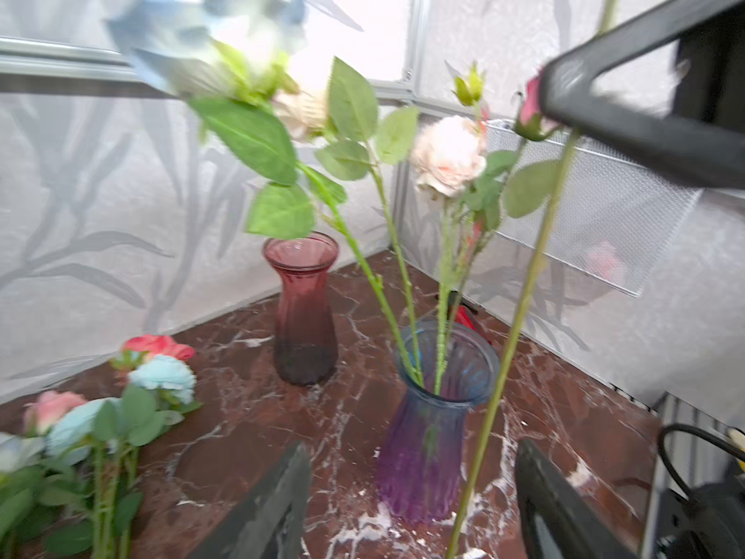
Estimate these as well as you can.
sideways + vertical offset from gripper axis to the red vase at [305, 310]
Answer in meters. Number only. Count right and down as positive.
(-0.147, 0.151)
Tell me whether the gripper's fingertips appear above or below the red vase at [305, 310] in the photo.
below
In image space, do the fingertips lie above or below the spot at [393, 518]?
above
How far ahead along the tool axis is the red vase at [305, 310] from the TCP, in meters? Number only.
0.322
